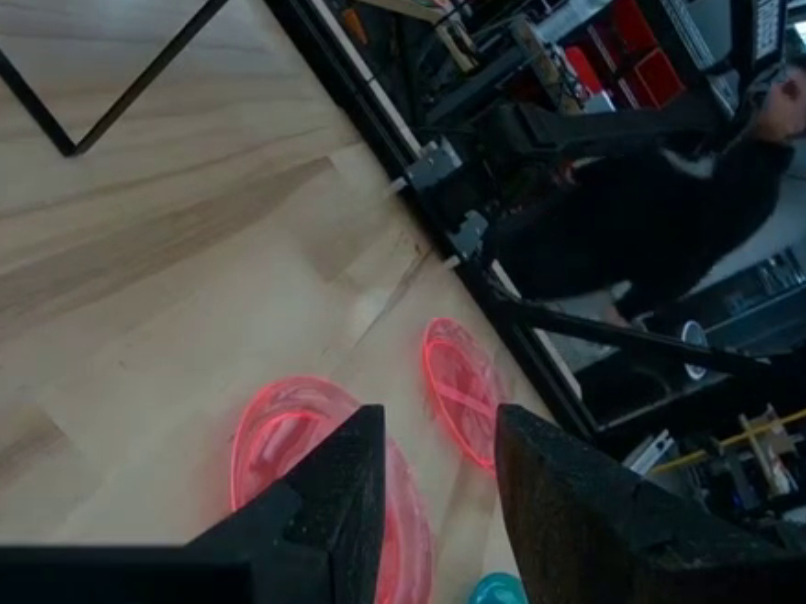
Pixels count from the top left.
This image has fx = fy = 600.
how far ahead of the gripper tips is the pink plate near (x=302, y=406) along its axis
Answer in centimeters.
About 22.6 centimeters.

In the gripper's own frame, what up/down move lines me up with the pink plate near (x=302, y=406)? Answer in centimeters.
Down by 11.0 centimeters.

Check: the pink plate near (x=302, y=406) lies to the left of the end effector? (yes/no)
Yes.

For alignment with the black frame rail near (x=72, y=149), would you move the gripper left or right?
Left.

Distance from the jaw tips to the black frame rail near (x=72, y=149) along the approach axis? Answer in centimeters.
About 22.2 centimeters.

